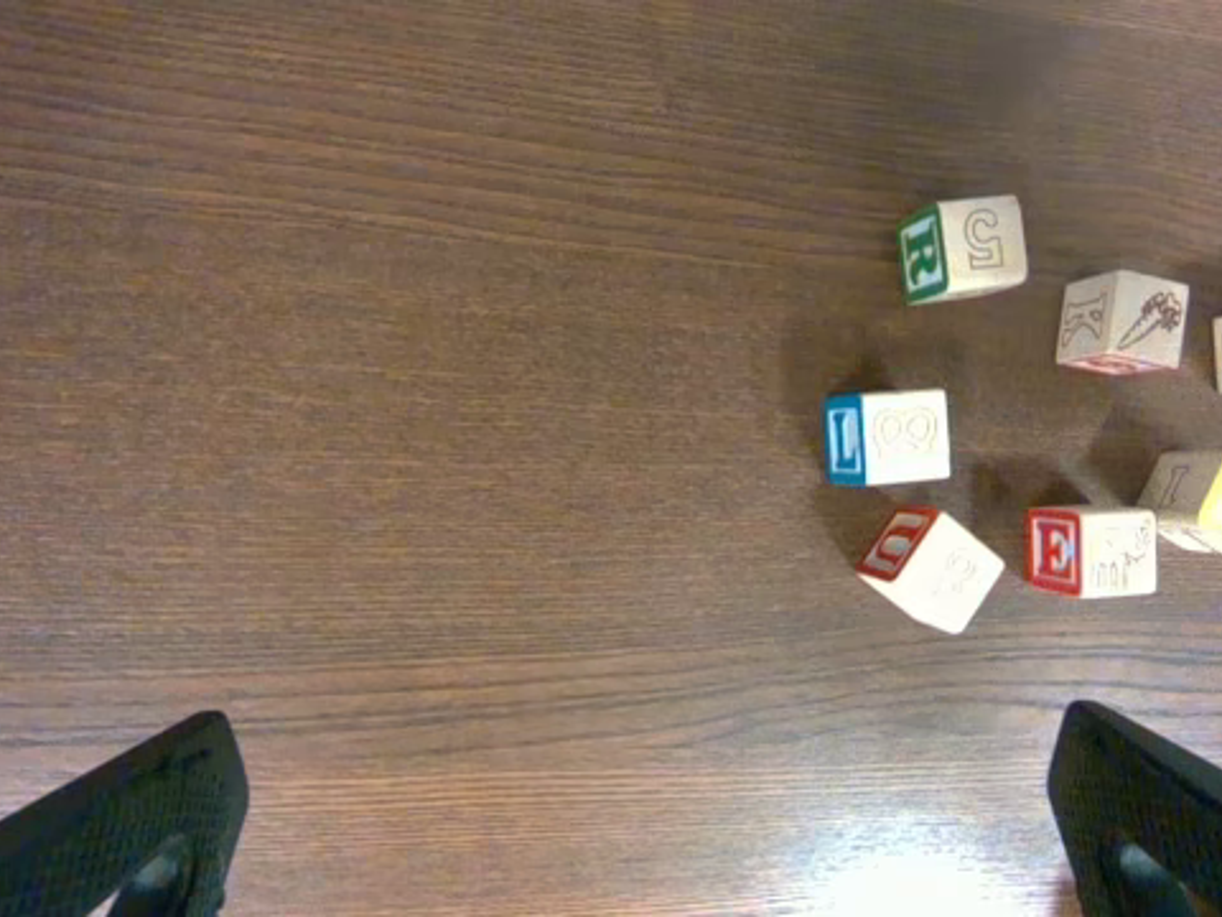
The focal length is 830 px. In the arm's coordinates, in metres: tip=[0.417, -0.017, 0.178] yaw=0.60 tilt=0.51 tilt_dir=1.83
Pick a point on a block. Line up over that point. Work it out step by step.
Block: pixel (933, 569)
Spot straight below the gripper: (546, 573)
Offset right in the picture ~ 0.125 m
Offset up in the picture ~ 0.003 m
Picture right, in the arm's axes = (cos(yaw), sin(yaw)) = (cos(0.60), sin(0.60)) = (0.825, 0.565)
Picture up, in the arm's axes = (-sin(yaw), cos(yaw)) = (-0.565, 0.825)
Move = offset right * picture right + offset up * picture up = 0.125 * (0.825, 0.565) + 0.003 * (-0.565, 0.825) = (0.101, 0.073) m
New position = tip + move = (0.417, -0.017) + (0.101, 0.073) = (0.518, 0.056) m
Distance to move = sqrt(0.101**2 + 0.073**2) = 0.125 m
Lined up to begin with (within 0.02 m)? 0.125 >= 0.02, so no
